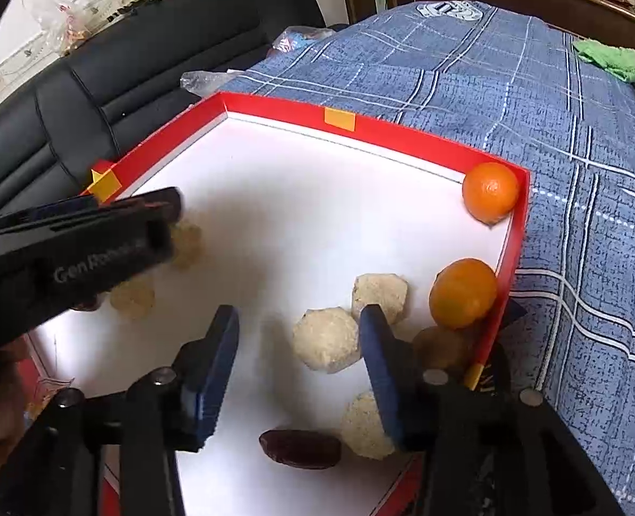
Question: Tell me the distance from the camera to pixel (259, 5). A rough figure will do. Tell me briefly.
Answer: Pixel (259, 5) sits 88 cm from the camera.

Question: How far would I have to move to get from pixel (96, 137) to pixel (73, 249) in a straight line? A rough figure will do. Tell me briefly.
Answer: Going straight from pixel (96, 137) to pixel (73, 249) covers 99 cm.

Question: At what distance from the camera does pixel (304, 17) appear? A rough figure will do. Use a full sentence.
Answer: The distance between the camera and pixel (304, 17) comes out to 97 cm.

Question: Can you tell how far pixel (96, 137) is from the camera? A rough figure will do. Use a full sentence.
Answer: From where the picture was taken, pixel (96, 137) is about 78 cm away.

